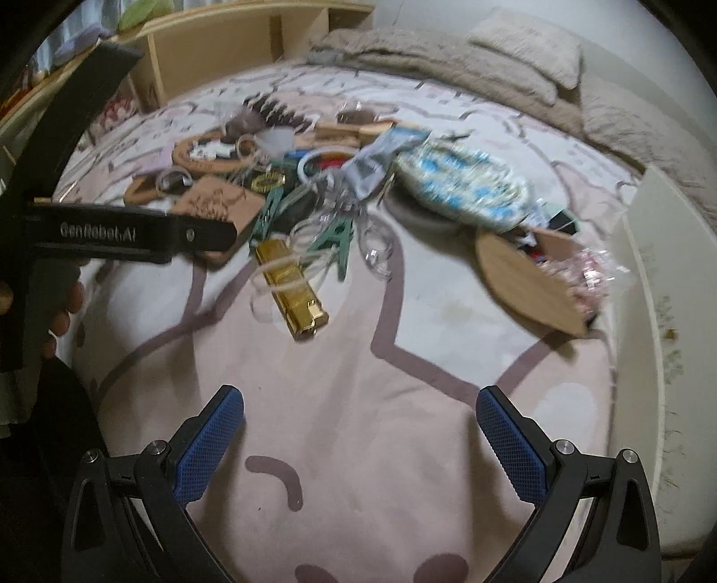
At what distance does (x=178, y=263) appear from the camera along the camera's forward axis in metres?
0.179

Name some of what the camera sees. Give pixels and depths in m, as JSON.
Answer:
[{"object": "gold bar", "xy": [291, 287], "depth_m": 0.159}]

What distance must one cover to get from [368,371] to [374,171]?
0.565ft

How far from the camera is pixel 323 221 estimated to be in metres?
0.204

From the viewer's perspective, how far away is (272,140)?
0.228 metres

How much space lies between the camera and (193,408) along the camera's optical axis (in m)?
0.119

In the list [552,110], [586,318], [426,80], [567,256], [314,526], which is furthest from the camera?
[426,80]

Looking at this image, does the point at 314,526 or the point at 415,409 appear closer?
the point at 314,526

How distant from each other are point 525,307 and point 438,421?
3.52 inches

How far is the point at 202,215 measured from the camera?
0.180 metres

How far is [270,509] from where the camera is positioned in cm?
9.4

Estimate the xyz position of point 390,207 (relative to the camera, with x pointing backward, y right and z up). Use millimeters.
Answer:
(-211, 24, 81)

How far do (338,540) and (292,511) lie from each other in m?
0.024

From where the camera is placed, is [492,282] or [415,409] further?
[492,282]

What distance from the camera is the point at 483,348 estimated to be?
0.471ft

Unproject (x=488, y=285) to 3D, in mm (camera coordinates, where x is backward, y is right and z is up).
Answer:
(-170, 85, 15)

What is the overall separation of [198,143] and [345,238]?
0.219 metres

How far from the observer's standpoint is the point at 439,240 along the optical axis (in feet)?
0.640
